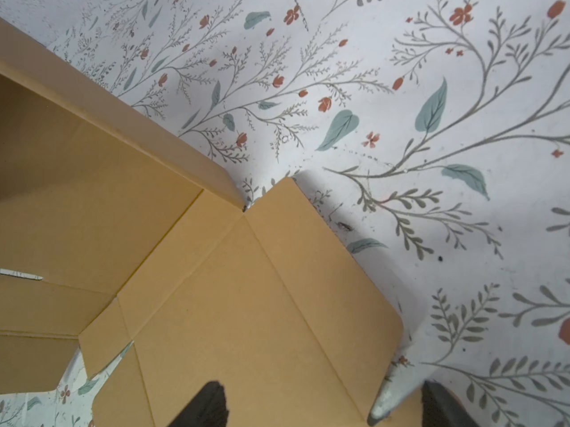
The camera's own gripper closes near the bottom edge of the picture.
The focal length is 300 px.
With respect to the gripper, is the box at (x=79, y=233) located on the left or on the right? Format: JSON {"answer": "left"}
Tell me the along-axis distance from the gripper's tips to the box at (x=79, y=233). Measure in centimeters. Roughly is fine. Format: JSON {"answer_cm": 13}
